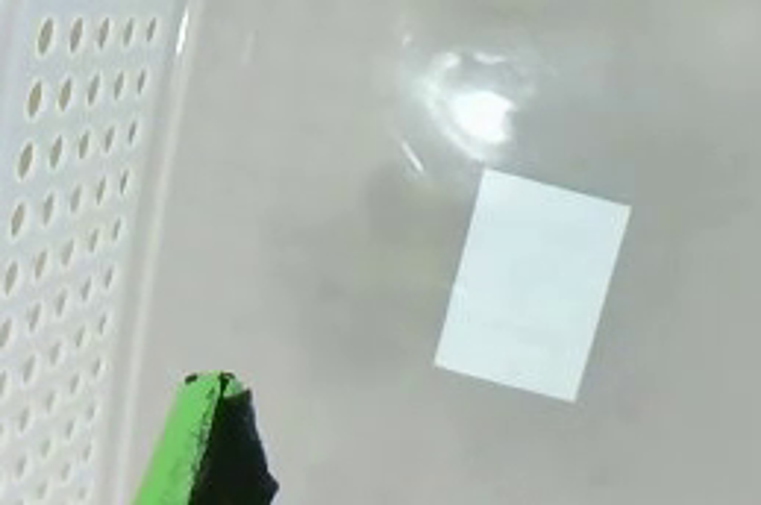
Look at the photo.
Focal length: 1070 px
Question: Before I do anything, I need to know how wide the white label is. I need it in meters. Tell me briefly.
Answer: 0.036 m or so.

Question: How long is the white label, measured along its longest visible side, in meters? Tell me briefly.
Answer: It comes to about 0.051 m.

